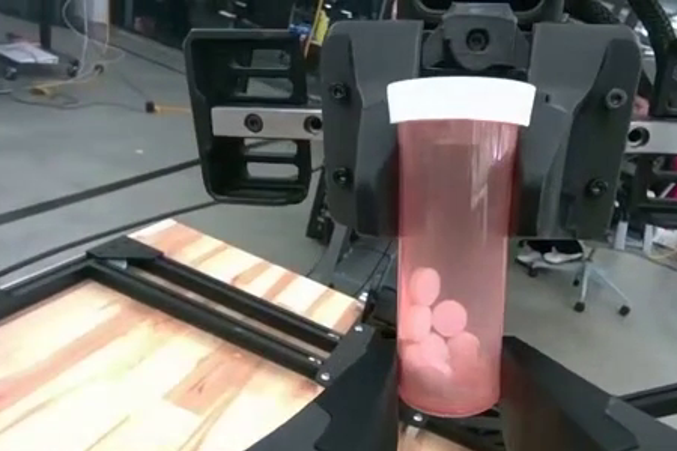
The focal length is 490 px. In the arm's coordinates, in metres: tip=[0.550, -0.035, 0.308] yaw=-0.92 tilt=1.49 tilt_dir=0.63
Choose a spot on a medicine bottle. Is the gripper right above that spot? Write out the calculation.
Medicine bottle: pixel (450, 257)
Where the gripper would land: (445, 360)
Offset right in the picture: about -0.009 m
Offset up in the picture: about -0.005 m (as if seen from straight overhead; perspective puts the point's pixel above the landing spot)
Picture right, in the arm's axes = (cos(yaw), sin(yaw)) = (cos(-0.92), sin(-0.92)) = (0.606, -0.796)
Picture up, in the arm's axes = (-sin(yaw), cos(yaw)) = (0.796, 0.606)
Move = offset right * picture right + offset up * picture up = -0.009 * (0.606, -0.796) + (-0.005) * (0.796, 0.606) = (-0.009, 0.004) m
Goal = tip + move = (0.550, -0.035) + (-0.009, 0.004) = (0.541, -0.031) m
Distance to move = sqrt((-0.009)^2 + 0.004^2) = 0.010 m
Lined up (within 0.02 m)? 0.010 < 0.02, so yes
